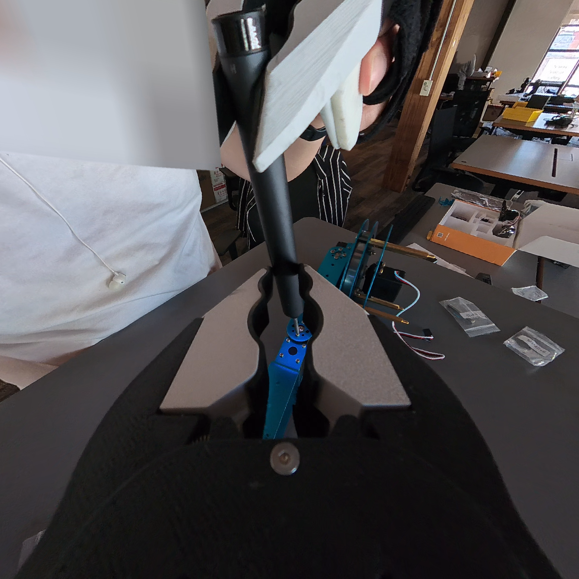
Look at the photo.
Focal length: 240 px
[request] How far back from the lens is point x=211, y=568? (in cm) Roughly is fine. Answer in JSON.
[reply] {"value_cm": 4}
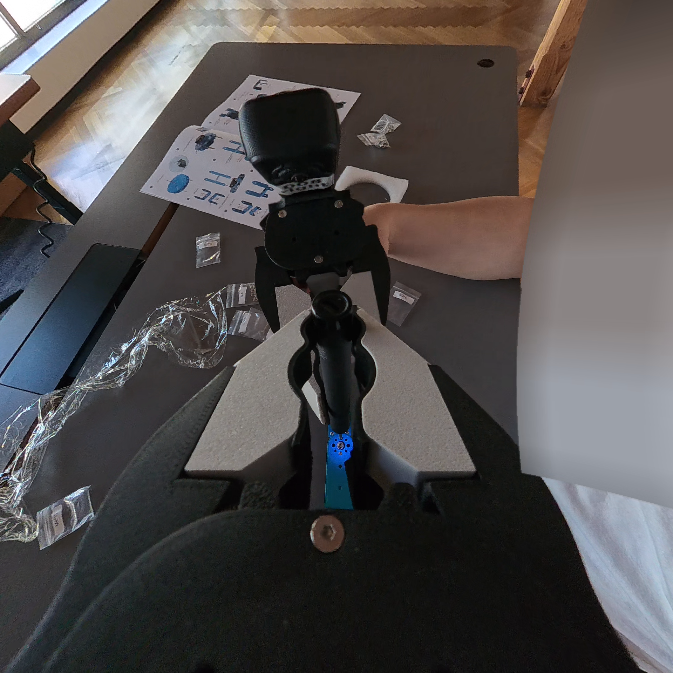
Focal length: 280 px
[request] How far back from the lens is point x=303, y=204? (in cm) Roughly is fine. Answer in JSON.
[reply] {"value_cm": 20}
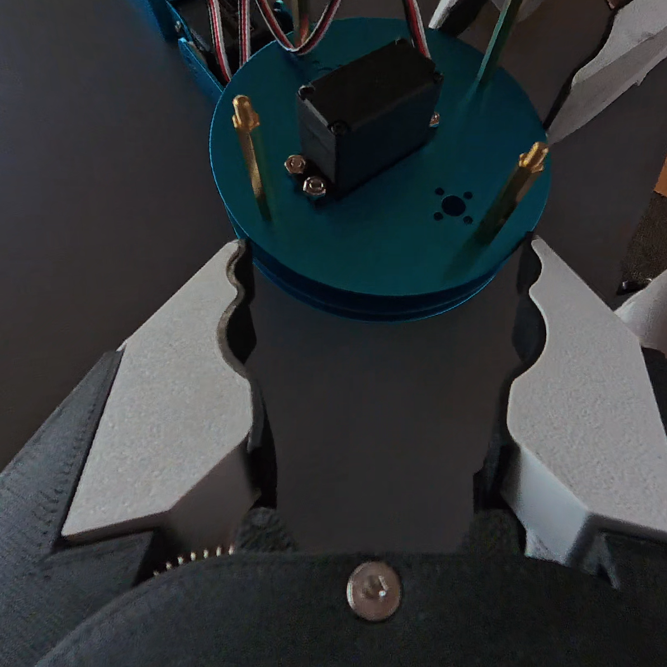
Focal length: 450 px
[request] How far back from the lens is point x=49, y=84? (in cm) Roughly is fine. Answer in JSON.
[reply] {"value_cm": 23}
